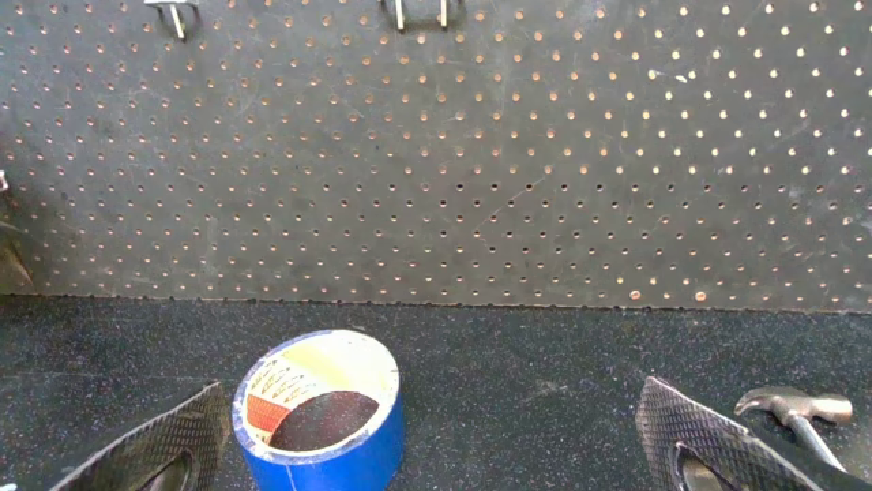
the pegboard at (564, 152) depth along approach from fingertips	23.8 centimeters.
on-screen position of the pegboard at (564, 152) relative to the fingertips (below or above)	Above.
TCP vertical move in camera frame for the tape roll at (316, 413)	Down.
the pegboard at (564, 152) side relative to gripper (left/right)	Right.
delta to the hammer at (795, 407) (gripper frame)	Right 21.0 centimeters, down 13.1 centimeters and forward 11.6 centimeters.
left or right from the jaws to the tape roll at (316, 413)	Left.
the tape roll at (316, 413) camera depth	28.8 centimeters.
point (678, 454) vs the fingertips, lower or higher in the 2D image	Lower.
